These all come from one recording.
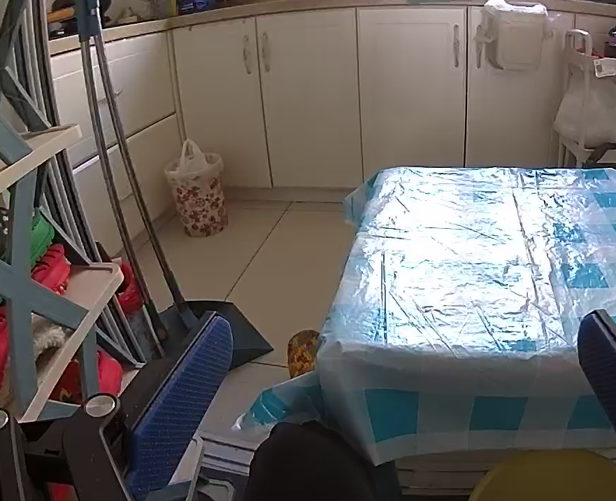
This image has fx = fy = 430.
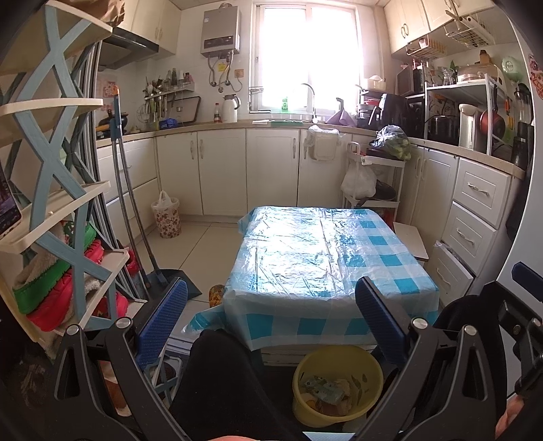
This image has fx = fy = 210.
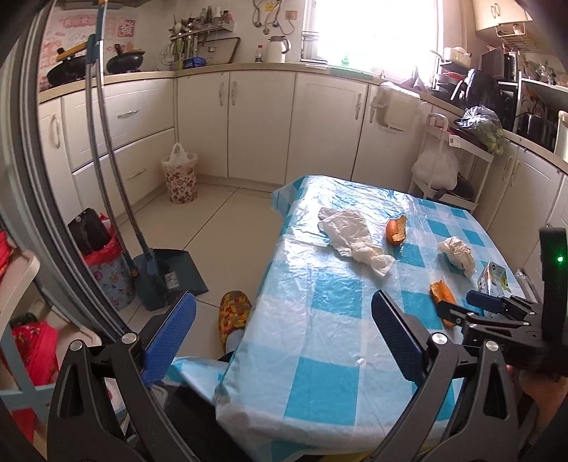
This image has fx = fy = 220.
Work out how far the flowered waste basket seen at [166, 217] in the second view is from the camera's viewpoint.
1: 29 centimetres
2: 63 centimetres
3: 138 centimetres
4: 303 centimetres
3
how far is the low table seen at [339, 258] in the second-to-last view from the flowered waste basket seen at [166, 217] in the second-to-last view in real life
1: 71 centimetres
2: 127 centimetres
2
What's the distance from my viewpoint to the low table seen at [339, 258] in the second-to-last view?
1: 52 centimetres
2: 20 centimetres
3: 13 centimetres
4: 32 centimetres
1
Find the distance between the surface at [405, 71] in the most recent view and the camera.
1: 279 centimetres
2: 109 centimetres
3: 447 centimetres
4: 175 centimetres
2
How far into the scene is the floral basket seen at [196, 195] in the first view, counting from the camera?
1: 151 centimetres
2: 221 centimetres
1
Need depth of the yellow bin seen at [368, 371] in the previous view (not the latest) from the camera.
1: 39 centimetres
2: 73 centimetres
1
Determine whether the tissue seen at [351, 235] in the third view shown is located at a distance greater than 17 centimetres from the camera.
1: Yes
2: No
1
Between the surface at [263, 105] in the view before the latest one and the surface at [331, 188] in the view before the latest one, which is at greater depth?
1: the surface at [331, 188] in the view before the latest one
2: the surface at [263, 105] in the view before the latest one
2
